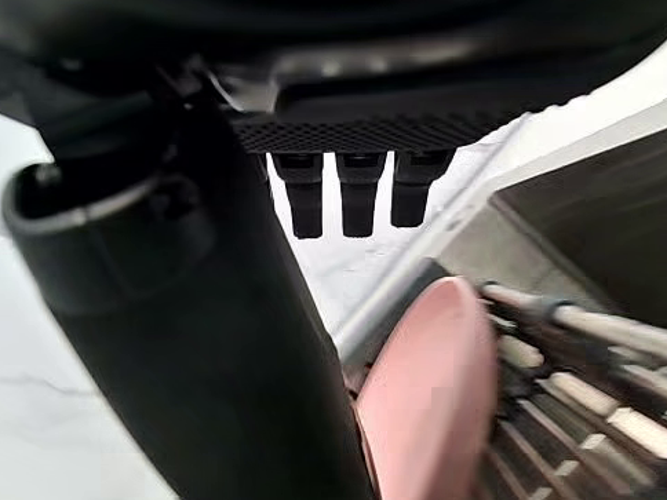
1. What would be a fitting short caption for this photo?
Gripper above a pink object and rack
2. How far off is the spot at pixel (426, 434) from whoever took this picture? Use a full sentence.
Looking through the camera, the spot at pixel (426, 434) is about 0.16 meters away.
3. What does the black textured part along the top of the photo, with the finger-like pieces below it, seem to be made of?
Plastic or rubber
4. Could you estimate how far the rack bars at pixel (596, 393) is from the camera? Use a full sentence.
Along the camera's viewing axis, the rack bars at pixel (596, 393) are 0.15 meters out.
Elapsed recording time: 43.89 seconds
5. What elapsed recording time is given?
The elapsed recording time is 43.89 seconds.
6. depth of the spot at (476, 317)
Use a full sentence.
The distance between the lens and the spot at (476, 317) is 0.17 meters.
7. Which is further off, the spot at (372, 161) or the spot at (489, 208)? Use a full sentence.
In terms of distance to the camera, between the spot at (372, 161) and the spot at (489, 208) the larger belongs to the spot at (489, 208).
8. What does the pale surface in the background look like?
It is a white surface with faint grey, marble-like veins.
